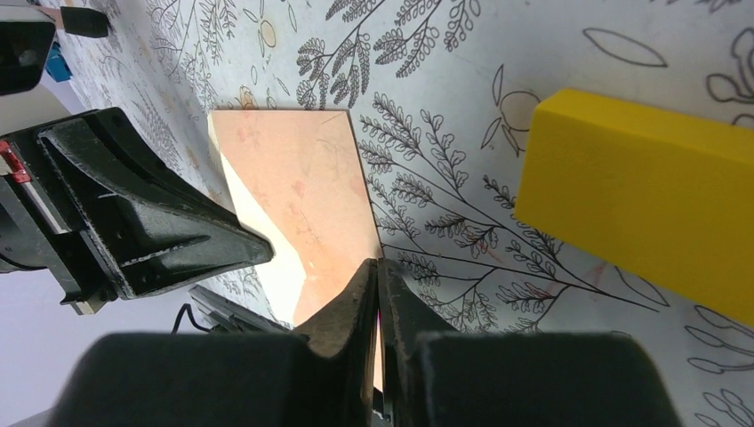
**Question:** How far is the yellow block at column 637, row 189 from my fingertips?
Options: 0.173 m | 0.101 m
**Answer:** 0.101 m

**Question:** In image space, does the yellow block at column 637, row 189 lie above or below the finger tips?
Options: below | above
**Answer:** above

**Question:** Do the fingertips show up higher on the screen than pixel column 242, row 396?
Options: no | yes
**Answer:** yes

